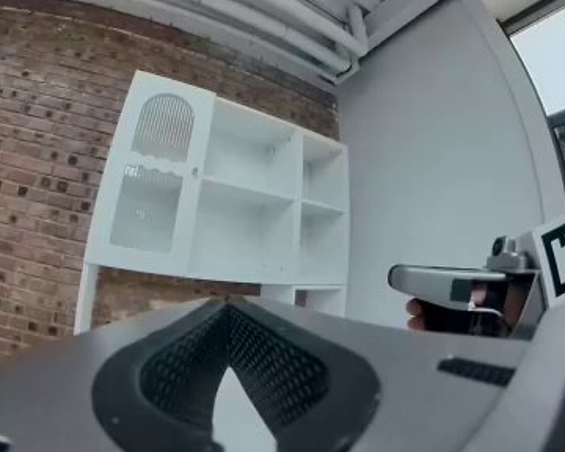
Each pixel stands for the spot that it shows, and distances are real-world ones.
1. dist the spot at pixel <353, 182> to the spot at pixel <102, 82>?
about 1501 mm
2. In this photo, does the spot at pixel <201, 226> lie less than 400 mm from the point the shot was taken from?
no
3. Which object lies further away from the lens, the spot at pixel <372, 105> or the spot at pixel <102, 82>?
the spot at pixel <372, 105>
